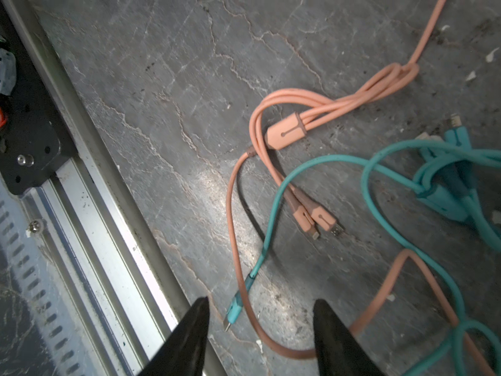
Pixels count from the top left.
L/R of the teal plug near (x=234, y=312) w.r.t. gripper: Left.
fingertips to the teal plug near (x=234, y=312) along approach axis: 0.03 meters.
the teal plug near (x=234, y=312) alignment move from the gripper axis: 0.02 meters to the left, then 0.04 meters down.
